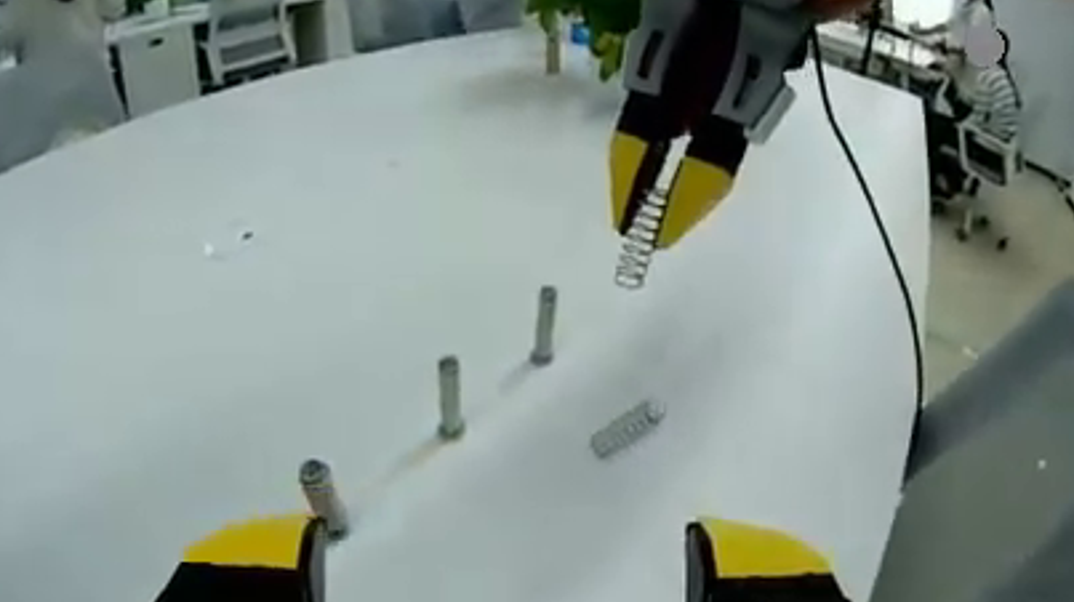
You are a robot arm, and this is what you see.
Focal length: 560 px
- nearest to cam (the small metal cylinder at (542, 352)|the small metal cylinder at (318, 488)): The small metal cylinder at (318, 488).
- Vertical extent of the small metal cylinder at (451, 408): 2.1in.
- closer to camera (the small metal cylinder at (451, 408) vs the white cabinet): The small metal cylinder.
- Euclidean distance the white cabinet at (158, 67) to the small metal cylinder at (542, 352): 110.9in.
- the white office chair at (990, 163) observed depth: 82.0in.
